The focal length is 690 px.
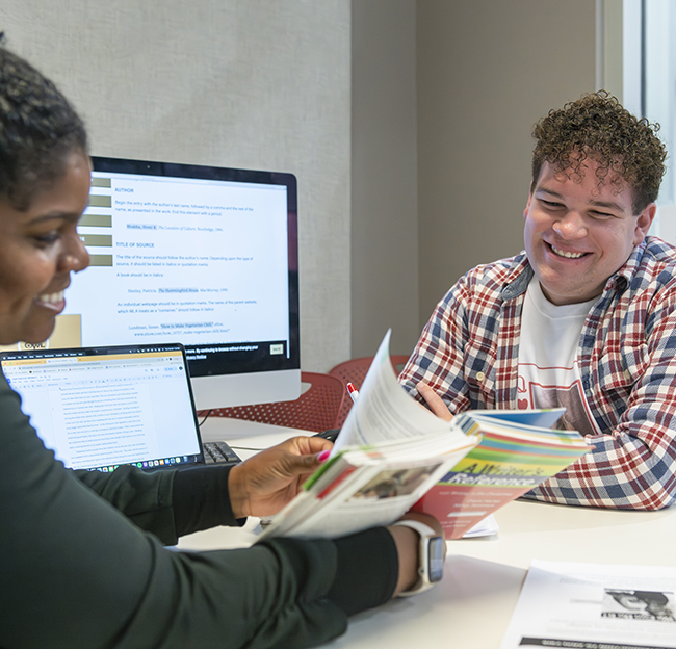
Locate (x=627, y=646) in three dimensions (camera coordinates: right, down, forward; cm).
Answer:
(27, 31, 65)

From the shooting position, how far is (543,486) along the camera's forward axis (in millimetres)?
1143

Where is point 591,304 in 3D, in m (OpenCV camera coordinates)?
(0.53, -0.04, 1.45)

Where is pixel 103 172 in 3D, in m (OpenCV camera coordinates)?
(-0.46, -0.30, 1.36)

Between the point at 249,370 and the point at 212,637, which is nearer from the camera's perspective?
the point at 212,637

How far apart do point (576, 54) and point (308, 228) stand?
1.25 meters

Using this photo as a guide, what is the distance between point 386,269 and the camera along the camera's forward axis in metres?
3.38

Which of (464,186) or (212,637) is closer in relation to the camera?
(212,637)

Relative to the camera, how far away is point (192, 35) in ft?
8.37

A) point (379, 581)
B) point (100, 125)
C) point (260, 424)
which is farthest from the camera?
point (100, 125)

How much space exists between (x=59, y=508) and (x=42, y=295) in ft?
0.63

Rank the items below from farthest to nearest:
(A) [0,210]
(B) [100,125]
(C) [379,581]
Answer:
(B) [100,125], (C) [379,581], (A) [0,210]

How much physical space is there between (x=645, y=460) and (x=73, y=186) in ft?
3.13

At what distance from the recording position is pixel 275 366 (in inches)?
61.2

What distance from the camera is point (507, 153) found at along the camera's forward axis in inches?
118

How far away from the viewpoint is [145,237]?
1396mm

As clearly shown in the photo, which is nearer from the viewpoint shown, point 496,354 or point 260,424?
point 496,354

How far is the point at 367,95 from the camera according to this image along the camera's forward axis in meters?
3.29

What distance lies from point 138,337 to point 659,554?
1.00m

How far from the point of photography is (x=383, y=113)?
334 centimetres

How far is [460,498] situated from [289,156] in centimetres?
225

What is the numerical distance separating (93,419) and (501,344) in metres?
0.86

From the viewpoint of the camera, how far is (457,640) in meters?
0.69
